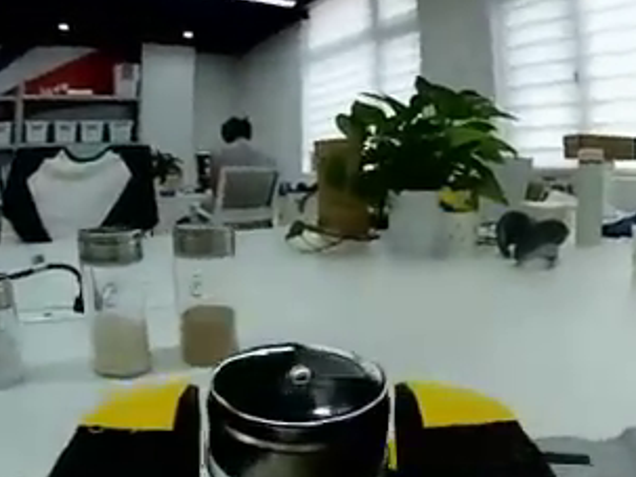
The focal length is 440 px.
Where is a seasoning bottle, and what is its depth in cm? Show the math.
Location: (206, 246)
Opposite edges: (177, 295), (234, 293)
Size in pixels = √((234 − 177)² + (295 − 293)²) = 57 px
Physical size ≈ 4.9 cm
Distance = focal length × physical size ÷ size in pixels = 440 × 4.9 ÷ 57 = 37.8 cm
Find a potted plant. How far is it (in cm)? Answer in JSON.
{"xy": [425, 143], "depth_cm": 82.0}
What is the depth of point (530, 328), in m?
0.420
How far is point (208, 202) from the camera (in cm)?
296.1
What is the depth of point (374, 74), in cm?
350.6
